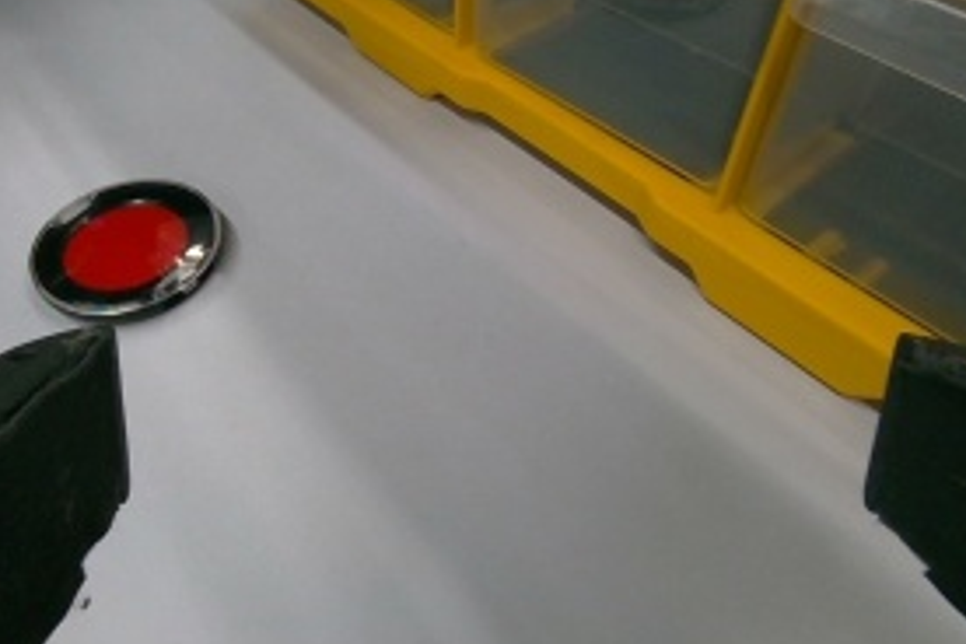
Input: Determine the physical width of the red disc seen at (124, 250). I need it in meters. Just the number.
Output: 0.040
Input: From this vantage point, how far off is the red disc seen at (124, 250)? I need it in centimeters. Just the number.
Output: 25.1
